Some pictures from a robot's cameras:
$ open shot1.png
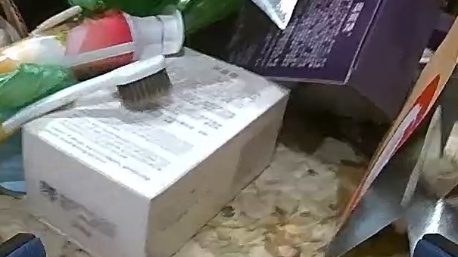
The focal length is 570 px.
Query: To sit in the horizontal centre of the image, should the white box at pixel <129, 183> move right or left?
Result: right
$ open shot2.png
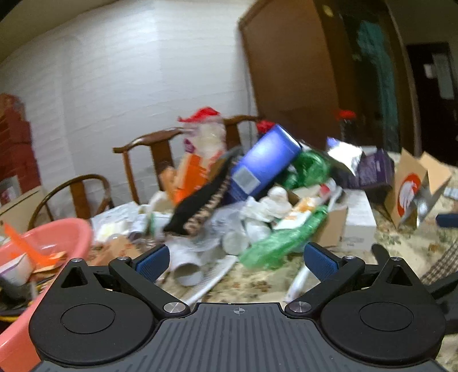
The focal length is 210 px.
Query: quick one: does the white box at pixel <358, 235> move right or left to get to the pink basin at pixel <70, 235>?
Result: left
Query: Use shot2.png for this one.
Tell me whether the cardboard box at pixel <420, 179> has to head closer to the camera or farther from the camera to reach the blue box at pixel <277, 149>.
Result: farther
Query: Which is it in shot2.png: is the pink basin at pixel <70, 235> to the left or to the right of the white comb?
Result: left
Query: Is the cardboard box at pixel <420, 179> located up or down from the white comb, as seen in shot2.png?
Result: up
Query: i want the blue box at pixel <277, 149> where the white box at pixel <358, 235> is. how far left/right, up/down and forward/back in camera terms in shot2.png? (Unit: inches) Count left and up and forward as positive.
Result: [-3.6, -5.0, -3.9]
